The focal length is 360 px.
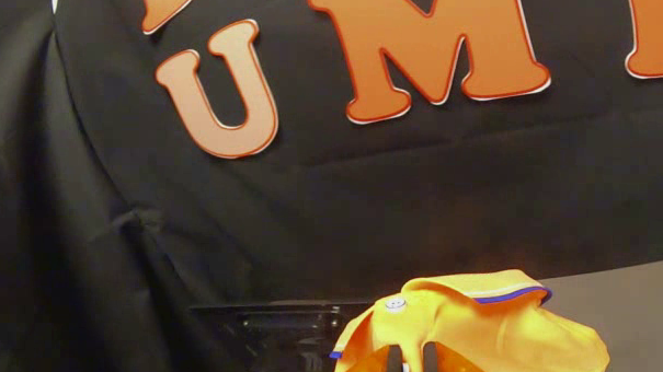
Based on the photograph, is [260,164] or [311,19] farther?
[260,164]

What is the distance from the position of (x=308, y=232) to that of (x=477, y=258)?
414mm

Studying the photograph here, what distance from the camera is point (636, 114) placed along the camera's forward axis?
0.46m

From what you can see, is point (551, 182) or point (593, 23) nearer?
point (593, 23)

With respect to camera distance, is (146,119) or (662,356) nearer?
(662,356)

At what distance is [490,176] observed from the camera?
2.109 feet

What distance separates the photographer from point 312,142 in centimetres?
73.7

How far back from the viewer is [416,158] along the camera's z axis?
67.8cm

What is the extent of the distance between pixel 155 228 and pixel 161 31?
1.948 feet

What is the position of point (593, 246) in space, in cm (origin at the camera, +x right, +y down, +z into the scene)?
(56.5, 15.0, 62.3)

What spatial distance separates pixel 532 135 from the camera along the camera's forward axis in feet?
1.86

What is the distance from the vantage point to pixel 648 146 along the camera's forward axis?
47.6 centimetres

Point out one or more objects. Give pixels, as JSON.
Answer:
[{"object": "orange garment", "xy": [490, 334]}]

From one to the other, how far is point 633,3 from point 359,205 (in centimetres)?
72.8

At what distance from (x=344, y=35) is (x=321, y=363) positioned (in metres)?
0.63

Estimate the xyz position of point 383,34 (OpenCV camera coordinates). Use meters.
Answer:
(0.075, -0.298, 0.561)

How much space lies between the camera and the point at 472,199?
683mm

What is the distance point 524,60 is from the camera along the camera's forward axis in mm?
499
